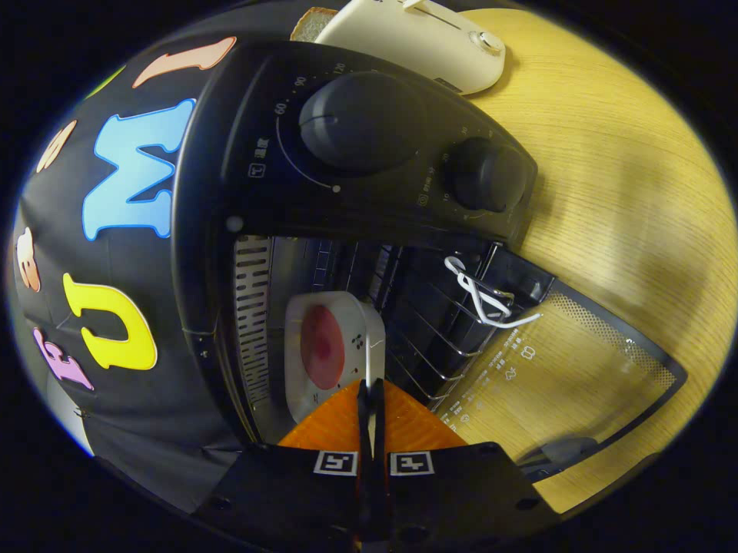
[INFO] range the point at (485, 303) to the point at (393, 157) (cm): 9.1
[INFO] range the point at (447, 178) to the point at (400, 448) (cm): 12.1
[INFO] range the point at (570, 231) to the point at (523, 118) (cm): 12.8
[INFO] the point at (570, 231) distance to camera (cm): 11.7
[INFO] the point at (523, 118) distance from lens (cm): 13.7
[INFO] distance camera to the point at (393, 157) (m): 0.062
